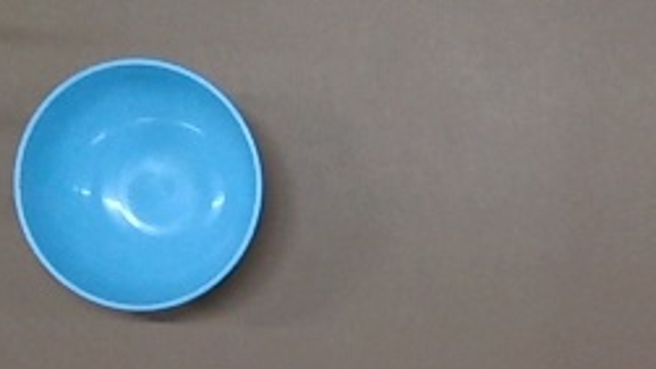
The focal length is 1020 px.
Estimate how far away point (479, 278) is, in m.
0.596
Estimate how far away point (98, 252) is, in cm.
57.5
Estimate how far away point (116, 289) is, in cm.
56.7
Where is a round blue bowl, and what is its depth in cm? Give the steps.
Pixel: (137, 184)
Edge pixels: (137, 61), (137, 310)
Size in the image = 310 - 61 = 249 px
True size ~ 13.6 cm
Depth = focal length * true size / size in the image = 1020 * 13.6 / 249 = 55.7 cm
